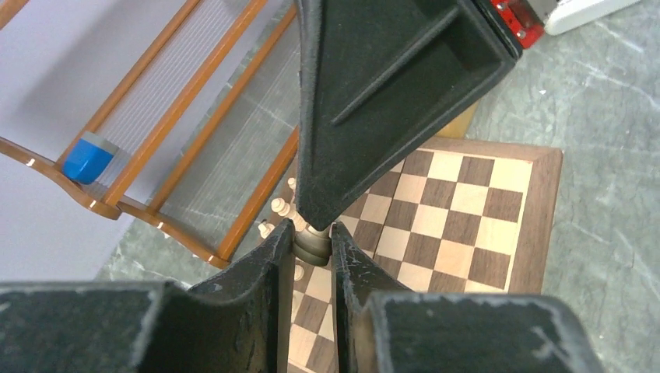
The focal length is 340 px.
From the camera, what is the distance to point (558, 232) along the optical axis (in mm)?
306

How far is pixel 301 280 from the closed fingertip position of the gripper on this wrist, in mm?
224

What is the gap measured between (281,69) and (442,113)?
0.507 metres

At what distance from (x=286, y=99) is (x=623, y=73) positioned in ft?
1.360

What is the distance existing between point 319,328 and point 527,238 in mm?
208

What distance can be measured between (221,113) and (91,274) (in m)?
0.325

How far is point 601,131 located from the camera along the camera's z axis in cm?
32.9

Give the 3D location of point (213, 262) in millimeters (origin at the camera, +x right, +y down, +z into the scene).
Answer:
(-139, 89, 404)

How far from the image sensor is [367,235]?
35.0 centimetres

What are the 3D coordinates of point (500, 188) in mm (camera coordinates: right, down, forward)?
(163, 0, 319)

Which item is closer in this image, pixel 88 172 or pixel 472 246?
pixel 472 246

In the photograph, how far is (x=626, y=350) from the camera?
0.836 feet

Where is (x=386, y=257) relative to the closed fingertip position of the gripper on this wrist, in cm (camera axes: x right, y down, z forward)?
(6.3, 5.1, 18.3)

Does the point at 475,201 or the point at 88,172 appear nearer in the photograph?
the point at 475,201

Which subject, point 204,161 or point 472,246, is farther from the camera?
point 204,161

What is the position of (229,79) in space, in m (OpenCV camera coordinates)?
(-0.181, -0.198, 0.606)

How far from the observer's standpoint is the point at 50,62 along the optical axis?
39.9cm

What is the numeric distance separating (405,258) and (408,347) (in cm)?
30.6

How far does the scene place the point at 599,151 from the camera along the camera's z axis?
32.2cm

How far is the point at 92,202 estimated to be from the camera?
31.4 cm

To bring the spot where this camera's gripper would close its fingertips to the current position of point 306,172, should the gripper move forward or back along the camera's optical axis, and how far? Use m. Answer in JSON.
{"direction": "back", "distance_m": 0.037}

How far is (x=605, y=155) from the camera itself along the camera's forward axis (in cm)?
31.9

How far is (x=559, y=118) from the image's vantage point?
0.351 m

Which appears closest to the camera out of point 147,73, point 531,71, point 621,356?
point 621,356

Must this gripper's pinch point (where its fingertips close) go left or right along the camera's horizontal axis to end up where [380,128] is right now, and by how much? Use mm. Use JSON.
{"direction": "right", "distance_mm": 23}

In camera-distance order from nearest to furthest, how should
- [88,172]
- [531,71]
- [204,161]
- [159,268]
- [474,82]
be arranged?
[474,82]
[88,172]
[531,71]
[159,268]
[204,161]

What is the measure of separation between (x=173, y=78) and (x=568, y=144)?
1.431 ft
